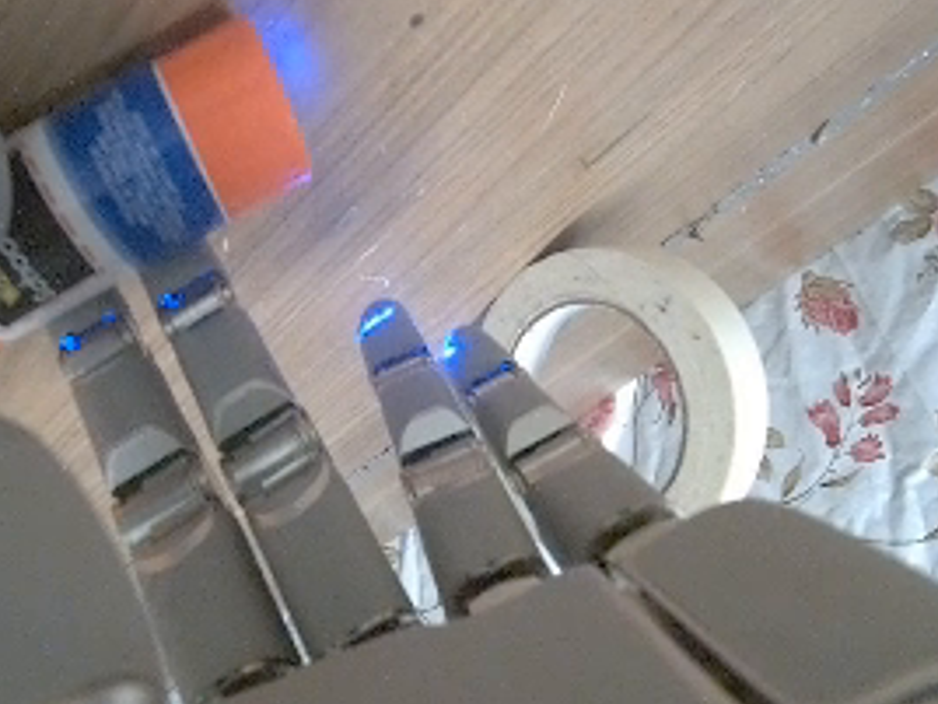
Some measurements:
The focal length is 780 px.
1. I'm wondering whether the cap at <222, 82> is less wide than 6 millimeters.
no
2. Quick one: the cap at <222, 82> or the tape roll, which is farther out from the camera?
the tape roll
